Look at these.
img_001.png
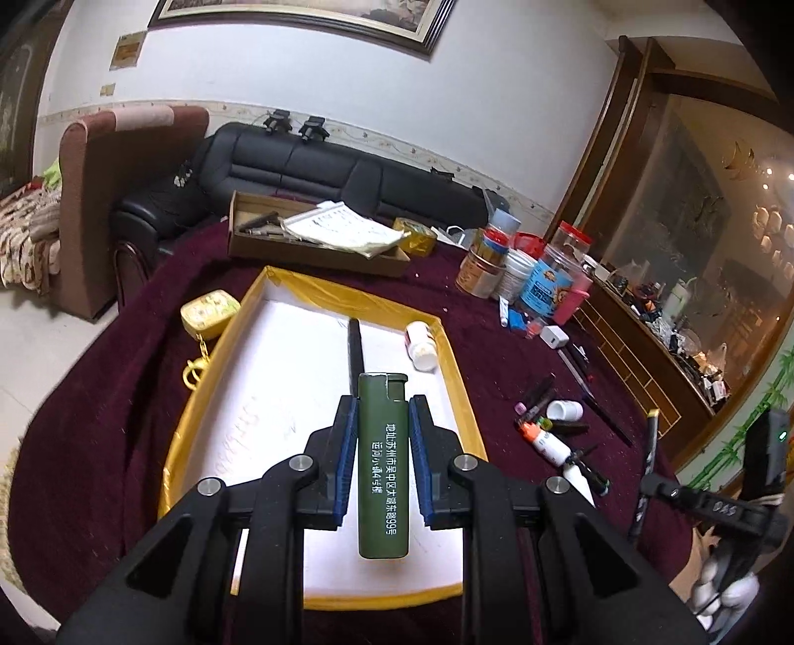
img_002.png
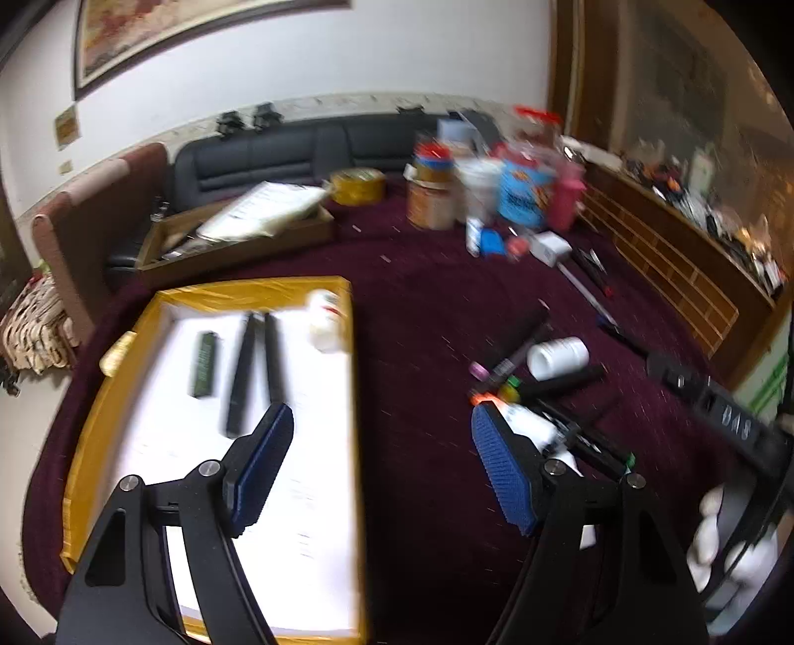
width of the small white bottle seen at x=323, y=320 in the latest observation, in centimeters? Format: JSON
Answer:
{"answer_cm": 3.5}
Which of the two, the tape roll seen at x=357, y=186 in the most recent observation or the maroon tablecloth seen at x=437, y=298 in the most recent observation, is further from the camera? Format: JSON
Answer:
{"answer": "tape roll"}
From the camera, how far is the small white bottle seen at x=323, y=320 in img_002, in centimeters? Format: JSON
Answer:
{"answer_cm": 27.8}
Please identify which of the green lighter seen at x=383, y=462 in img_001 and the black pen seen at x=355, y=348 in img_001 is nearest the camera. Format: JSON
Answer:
{"answer": "green lighter"}
